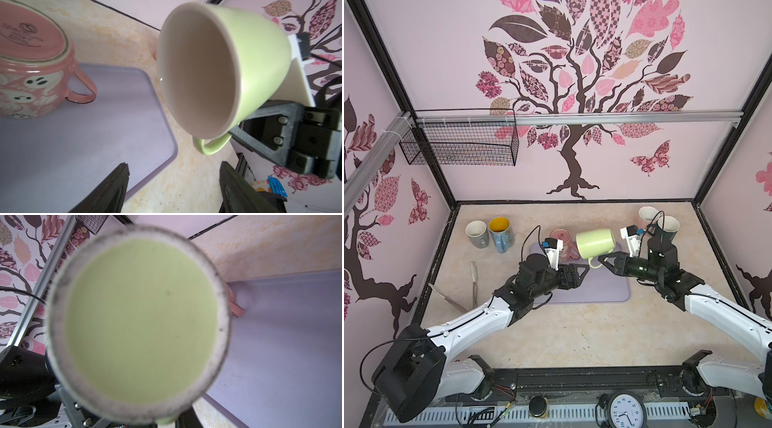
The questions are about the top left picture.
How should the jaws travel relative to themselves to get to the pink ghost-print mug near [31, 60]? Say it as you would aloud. Thirteen centimetres left, seven centimetres up, five centimetres forward
